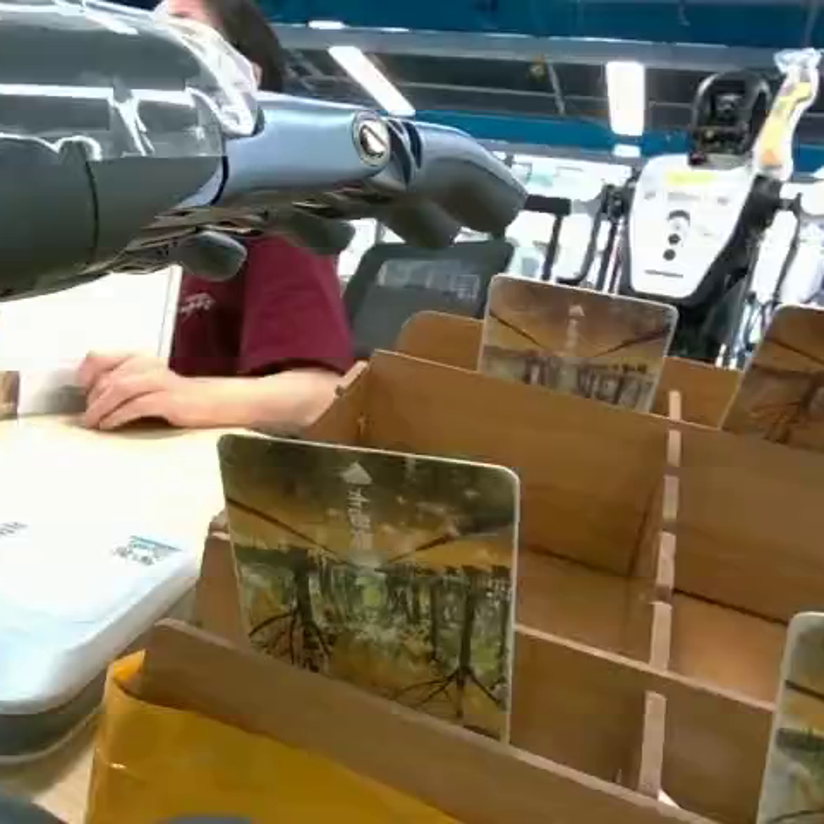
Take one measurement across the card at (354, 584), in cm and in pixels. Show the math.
Physical span: about 5.0 cm
Edges: (237, 569), (512, 604)
Span in the image = sqrt((512 - 237)^2 + (604 - 569)^2) = 277 px
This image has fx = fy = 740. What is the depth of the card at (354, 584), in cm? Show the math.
Distance = focal length * physical span / span in the image = 740 * 5.0 / 277 = 13.4 cm
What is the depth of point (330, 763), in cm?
12.6
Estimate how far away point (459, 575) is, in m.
0.120
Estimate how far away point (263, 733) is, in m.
0.131
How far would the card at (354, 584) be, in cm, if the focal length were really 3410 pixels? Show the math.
Distance = focal length * physical span / span in the image = 3410 * 5.0 / 277 = 61.6 cm
